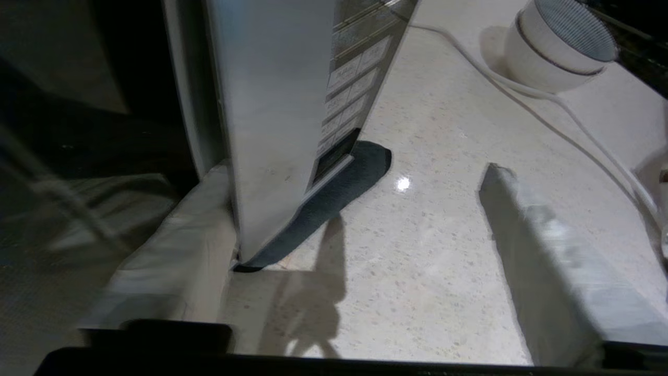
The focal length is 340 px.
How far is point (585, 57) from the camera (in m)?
0.328
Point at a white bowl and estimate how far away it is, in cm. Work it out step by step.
Pixel: (536, 72)
Opposite edges: (506, 39), (570, 88)
Size in the image = sqrt((570 - 506)**2 + (88 - 39)**2) = 81 px
True size ~ 9.0 cm
Distance = focal length * true size / size in the image = 340 * 9.0 / 81 = 37.8 cm
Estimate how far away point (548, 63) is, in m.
0.350
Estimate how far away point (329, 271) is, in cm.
25.8
